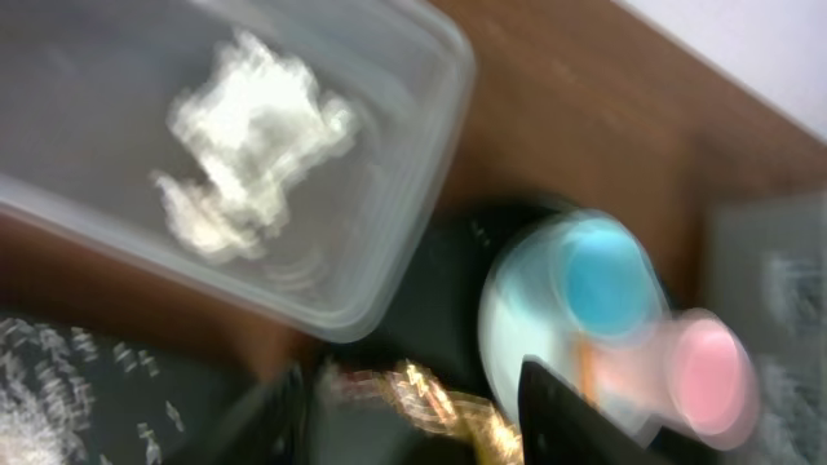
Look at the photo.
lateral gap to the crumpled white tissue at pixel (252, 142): Left by 109 millimetres.
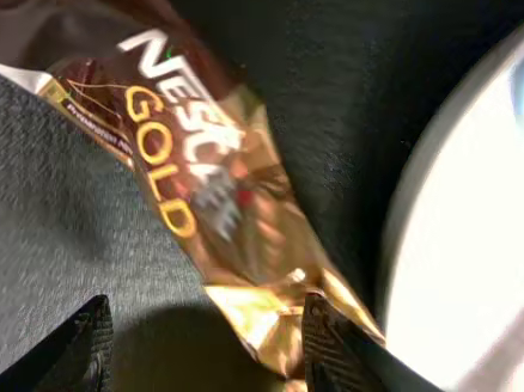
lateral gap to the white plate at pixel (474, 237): Right by 87 millimetres.
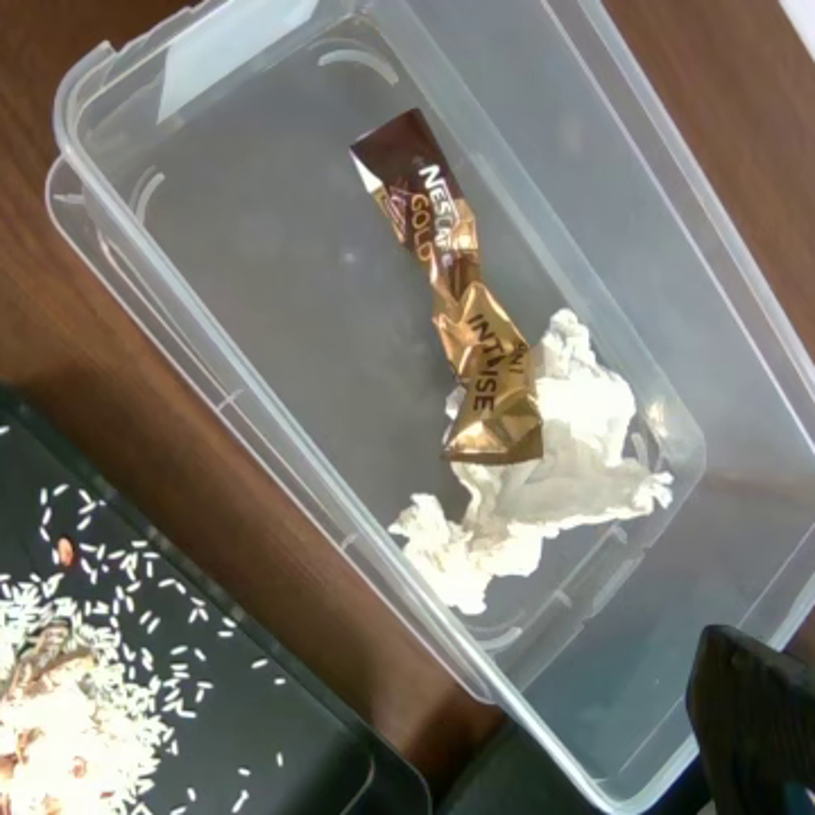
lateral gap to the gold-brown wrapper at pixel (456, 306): Right by 52 millimetres.
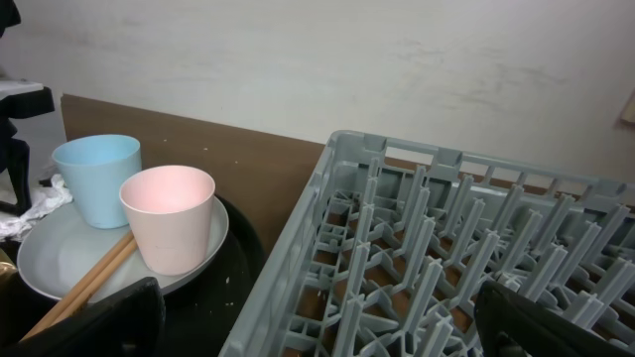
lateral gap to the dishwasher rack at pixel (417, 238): Right by 91 millimetres.
